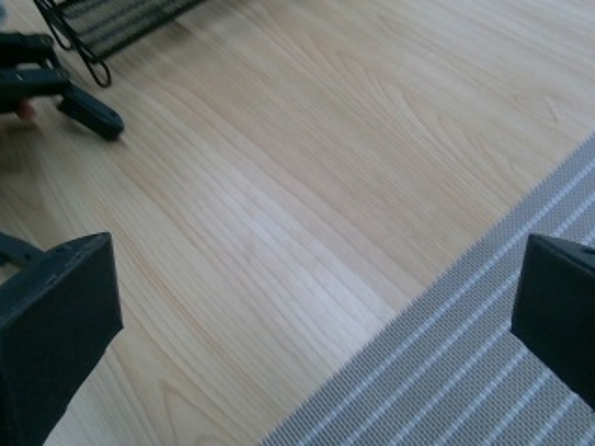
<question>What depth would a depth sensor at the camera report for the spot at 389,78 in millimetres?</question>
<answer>About 291 millimeters.</answer>
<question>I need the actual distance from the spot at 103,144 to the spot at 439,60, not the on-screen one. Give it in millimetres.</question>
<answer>About 248 millimeters.</answer>
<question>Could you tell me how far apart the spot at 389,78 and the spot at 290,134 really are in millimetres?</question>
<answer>About 86 millimeters.</answer>
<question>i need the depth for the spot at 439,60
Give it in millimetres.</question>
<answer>About 300 millimeters.</answer>
